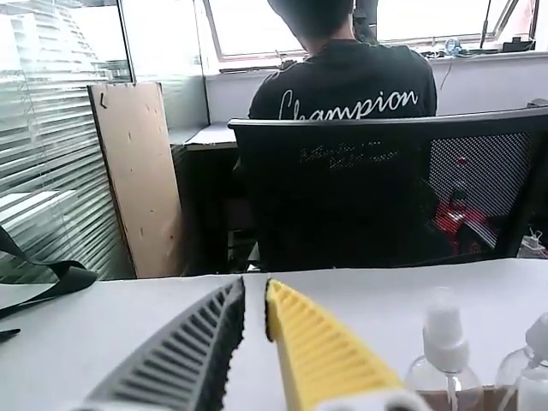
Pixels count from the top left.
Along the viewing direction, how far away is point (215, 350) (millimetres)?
91 millimeters or so.
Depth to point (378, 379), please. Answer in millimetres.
77 millimeters, roughly.
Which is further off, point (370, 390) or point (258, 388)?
Point (258, 388), I'd say.
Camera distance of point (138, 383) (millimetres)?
82 millimeters from the camera.
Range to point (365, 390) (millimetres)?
It's 74 millimeters away.
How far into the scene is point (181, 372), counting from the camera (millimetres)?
Point (181, 372) sits about 84 millimeters away.
